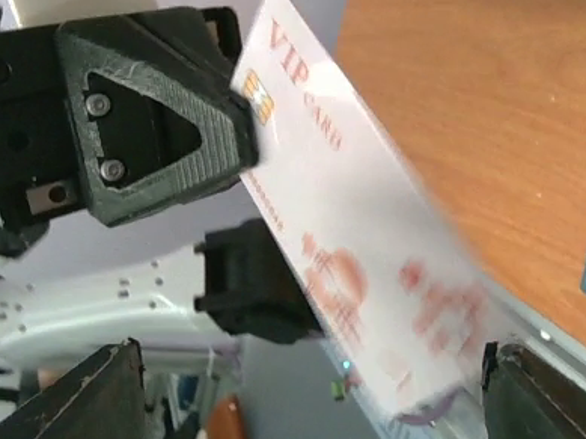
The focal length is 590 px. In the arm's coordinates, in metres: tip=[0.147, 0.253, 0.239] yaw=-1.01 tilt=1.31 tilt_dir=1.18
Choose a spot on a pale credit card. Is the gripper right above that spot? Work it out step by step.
Pale credit card: at (398, 290)
Spot straight below the gripper: (461, 383)
Offset right in the image ≈ -0.006 m
Offset up in the image ≈ 0.017 m
Image right, in the arm's axes = (cos(yaw), sin(yaw)) = (cos(-1.01), sin(-1.01)) = (0.532, -0.847)
Image up, in the arm's axes = (-sin(yaw), cos(yaw)) = (0.847, 0.532)
Move = offset right * image right + offset up * image up = -0.006 * (0.532, -0.847) + 0.017 * (0.847, 0.532) = (0.011, 0.014) m
Goal = tip + move = (0.147, 0.253) + (0.011, 0.014) = (0.158, 0.267) m
Distance to move = sqrt(0.011^2 + 0.014^2) = 0.018 m
Lined up (within 0.02 m)? 0.018 < 0.02, so yes
